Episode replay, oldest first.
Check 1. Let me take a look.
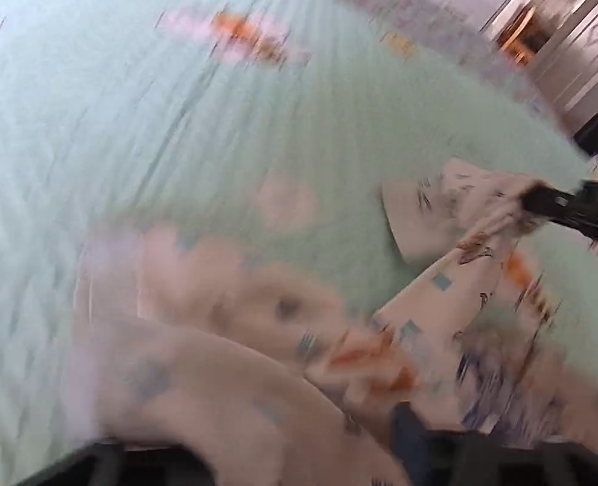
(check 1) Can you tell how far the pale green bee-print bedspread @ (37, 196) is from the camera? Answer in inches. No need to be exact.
9 in from the camera.
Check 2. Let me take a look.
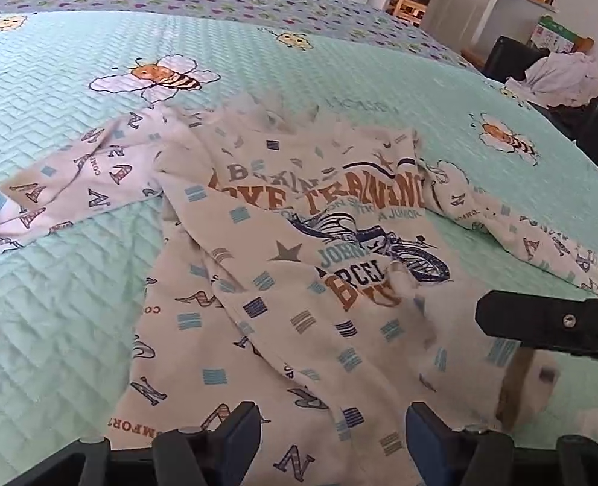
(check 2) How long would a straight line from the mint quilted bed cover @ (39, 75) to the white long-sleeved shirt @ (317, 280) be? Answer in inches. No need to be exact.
~19 in
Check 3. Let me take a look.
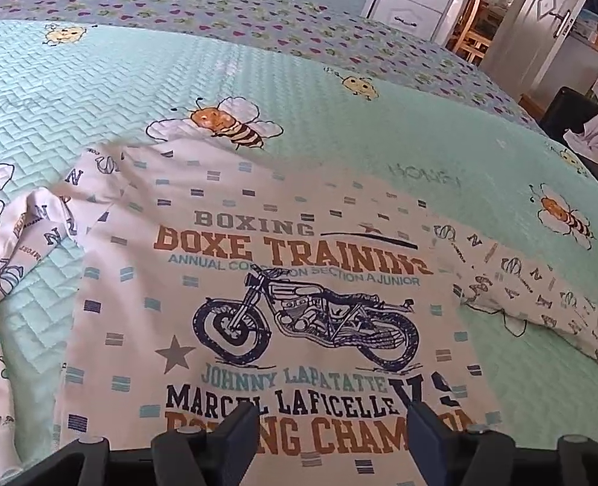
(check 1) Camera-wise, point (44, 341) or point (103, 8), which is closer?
It looks like point (44, 341) is nearer.
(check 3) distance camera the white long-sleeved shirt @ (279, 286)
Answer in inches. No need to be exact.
Somewhere near 14 in.
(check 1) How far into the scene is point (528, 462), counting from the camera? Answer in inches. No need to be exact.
3 in or so.
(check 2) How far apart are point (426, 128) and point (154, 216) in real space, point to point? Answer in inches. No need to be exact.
Roughly 18 in.
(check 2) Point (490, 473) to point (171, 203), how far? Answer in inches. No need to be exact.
Approximately 12 in.
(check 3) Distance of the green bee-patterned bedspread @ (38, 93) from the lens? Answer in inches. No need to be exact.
The green bee-patterned bedspread @ (38, 93) sits about 20 in away.
